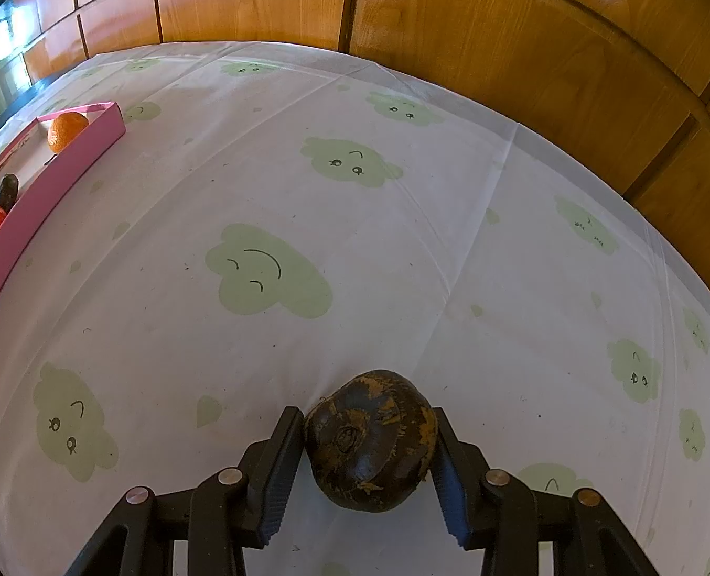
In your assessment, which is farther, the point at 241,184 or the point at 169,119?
the point at 169,119

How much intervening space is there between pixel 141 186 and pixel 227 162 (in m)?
0.06

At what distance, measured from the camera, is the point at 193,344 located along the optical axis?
12.6cm

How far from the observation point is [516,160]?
0.757 feet

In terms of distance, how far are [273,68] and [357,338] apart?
0.29 m

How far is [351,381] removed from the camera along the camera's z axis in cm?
10.7

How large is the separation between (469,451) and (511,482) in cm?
1.9

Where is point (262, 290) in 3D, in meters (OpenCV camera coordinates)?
(-0.042, 0.001, 0.144)

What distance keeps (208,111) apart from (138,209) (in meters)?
0.11

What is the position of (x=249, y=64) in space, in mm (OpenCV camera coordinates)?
(-111, -241, 270)

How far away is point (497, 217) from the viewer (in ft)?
0.62

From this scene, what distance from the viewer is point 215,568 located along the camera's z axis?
0.130 ft

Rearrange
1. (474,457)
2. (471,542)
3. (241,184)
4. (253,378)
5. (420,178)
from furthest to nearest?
(420,178) → (241,184) → (253,378) → (474,457) → (471,542)

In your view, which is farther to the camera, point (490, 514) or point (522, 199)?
point (522, 199)

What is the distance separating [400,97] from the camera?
253 millimetres

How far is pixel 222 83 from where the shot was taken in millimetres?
243

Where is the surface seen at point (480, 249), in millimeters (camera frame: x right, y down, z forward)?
(71, -23, 174)

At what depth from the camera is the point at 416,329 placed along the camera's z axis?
0.14m

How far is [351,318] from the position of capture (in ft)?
0.47

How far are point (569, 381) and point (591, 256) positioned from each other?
10.8cm

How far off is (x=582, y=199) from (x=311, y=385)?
0.27 meters

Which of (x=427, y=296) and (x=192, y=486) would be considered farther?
(x=427, y=296)

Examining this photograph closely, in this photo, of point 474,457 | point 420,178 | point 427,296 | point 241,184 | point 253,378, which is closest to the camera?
point 474,457
